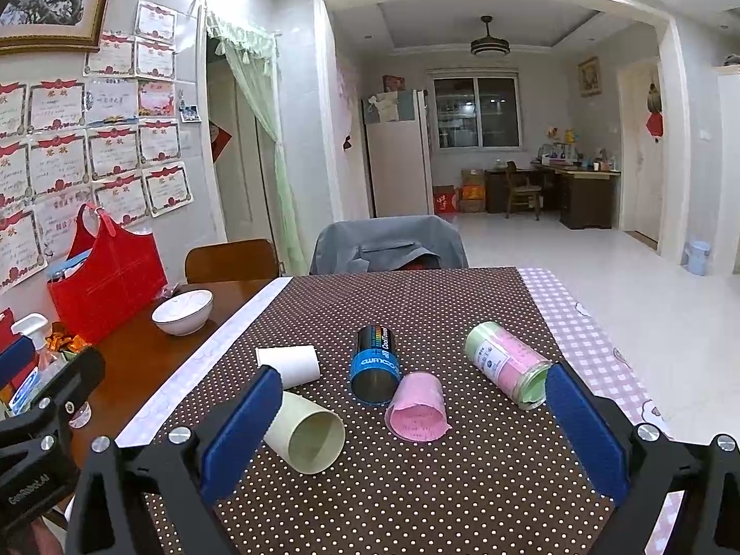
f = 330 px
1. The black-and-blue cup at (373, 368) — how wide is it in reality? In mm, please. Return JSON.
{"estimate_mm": 67}
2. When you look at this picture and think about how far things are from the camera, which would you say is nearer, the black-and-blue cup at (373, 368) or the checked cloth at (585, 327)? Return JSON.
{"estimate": "black-and-blue cup"}
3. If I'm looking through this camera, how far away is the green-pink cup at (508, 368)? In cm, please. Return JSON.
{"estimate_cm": 37.4}
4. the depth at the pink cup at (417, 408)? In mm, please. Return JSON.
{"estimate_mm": 346}
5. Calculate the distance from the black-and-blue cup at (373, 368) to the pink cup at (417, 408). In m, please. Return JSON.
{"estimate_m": 0.078}
